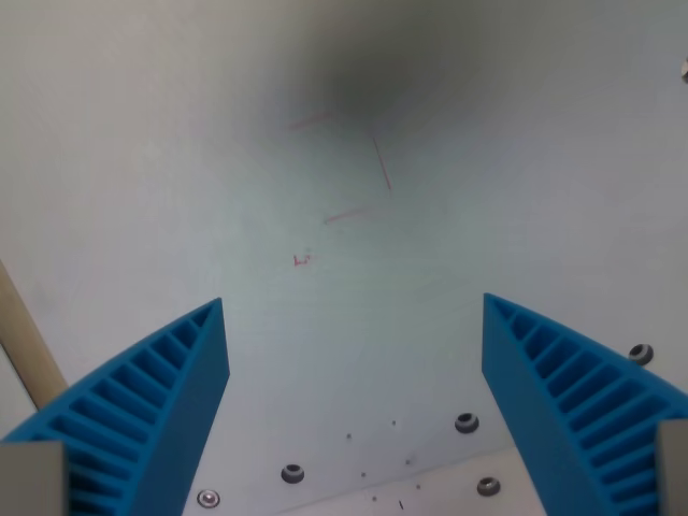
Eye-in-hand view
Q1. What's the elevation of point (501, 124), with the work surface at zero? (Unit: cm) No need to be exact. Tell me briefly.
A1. Its height is 0 cm.

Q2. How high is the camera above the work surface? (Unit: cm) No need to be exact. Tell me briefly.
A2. The camera is at 42 cm.

